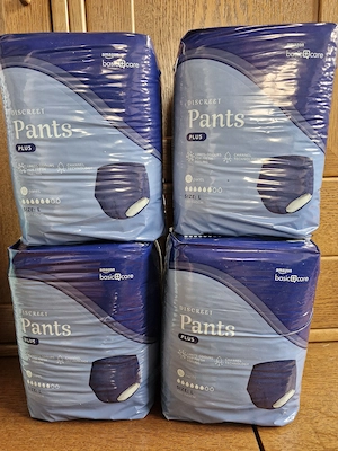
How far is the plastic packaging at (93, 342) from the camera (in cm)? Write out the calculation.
Endpoints: (84, 244), (84, 419)
Actual size ≈ 27.9 cm
Size in pixels = 419 − 244 = 175 px
Focal length ≈ 300 px
Depth = focal length × actual size / size in pixels = 300 × 27.9 / 175 = 47.8 cm
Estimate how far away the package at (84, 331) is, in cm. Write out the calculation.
Endpoints: (84, 244), (84, 419)
Actual size ≈ 27.9 cm
Size in pixels = 419 − 244 = 175 px
Depth = focal length × actual size / size in pixels = 300 × 27.9 / 175 = 47.8 cm
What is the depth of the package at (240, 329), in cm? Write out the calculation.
Endpoints: (240, 237), (240, 423)
Actual size ≈ 28.8 cm
Size in pixels = 423 − 237 = 186 px
Depth = focal length × actual size / size in pixels = 300 × 28.8 / 186 = 46.5 cm
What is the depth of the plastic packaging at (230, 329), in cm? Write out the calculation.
Endpoints: (240, 238), (240, 423)
Actual size ≈ 28.7 cm
Size in pixels = 423 − 238 = 185 px
Depth = focal length × actual size / size in pixels = 300 × 28.7 / 185 = 46.5 cm
